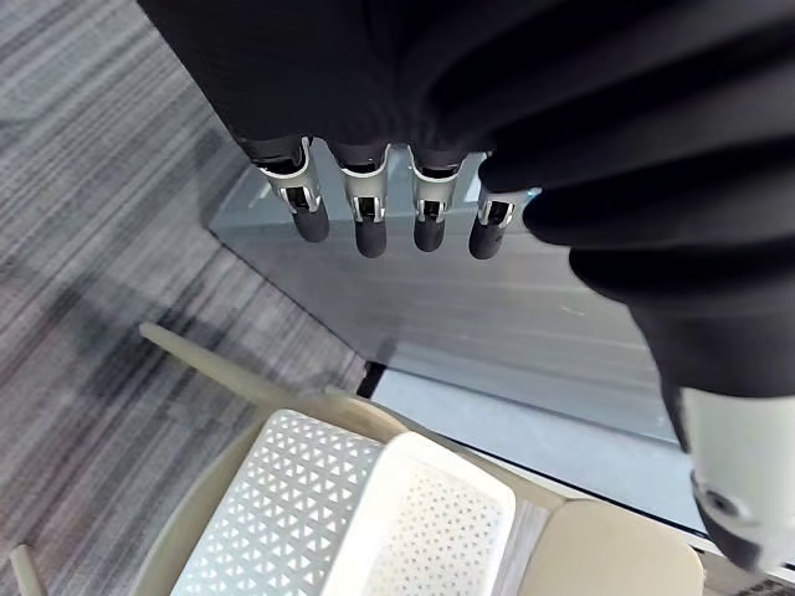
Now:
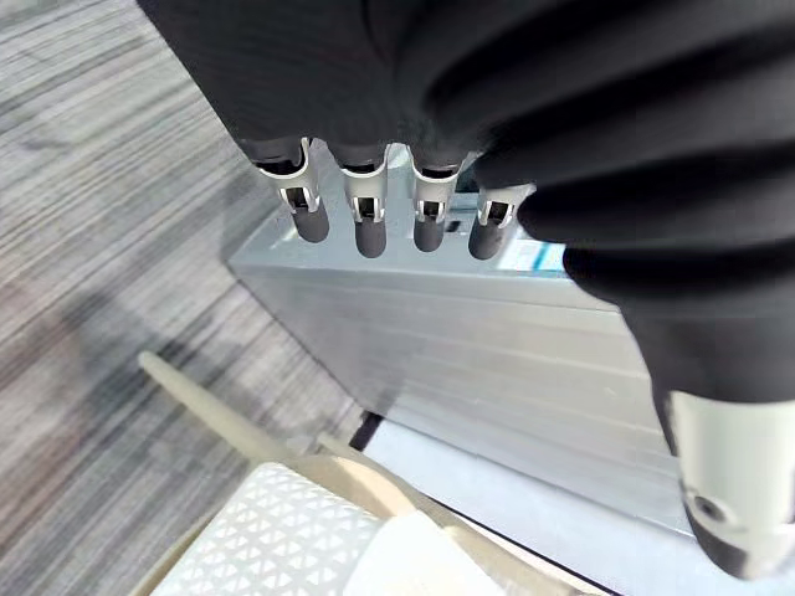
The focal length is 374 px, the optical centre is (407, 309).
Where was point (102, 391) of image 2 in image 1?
[112, 363]
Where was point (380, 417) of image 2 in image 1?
[383, 366]
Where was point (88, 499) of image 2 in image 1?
[118, 461]
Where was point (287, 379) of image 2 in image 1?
[287, 337]
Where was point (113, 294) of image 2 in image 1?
[103, 269]
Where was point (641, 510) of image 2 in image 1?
[631, 423]
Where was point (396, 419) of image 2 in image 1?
[398, 366]
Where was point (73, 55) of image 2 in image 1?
[16, 26]
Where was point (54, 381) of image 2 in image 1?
[64, 358]
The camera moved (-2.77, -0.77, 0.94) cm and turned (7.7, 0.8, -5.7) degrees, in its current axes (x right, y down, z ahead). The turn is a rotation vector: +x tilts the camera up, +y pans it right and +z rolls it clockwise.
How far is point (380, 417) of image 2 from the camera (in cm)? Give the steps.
In image 1: (383, 366)
Lens distortion: small
Corrected for the turn = (383, 366) rotated by (-7.7, -0.8, 5.7) degrees = (369, 416)
Shift in x = 369 - 380 = -11 px
Pixels from centre = 369 - 407 = -38 px
Depth = (focal length * move right - pixels from centre * move ahead) / shift = (374 * (-2.77) - (-38) * 0.94) / (-11) = (-1035.98 - (-35.72)) / (-11) = -1000.26 / (-11) = 90.9 cm
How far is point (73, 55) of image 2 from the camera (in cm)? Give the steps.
In image 1: (16, 26)
Lens distortion: too large to triangulate
Estimated depth: about 48.5 cm
